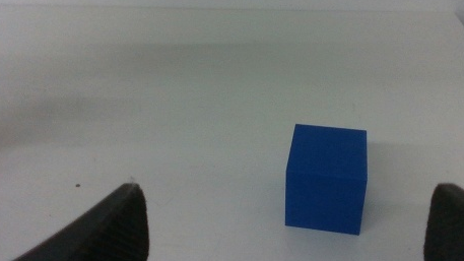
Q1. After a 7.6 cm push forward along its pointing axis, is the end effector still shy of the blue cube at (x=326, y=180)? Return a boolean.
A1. true

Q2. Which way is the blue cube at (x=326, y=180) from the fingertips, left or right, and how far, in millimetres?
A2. 31 mm to the right

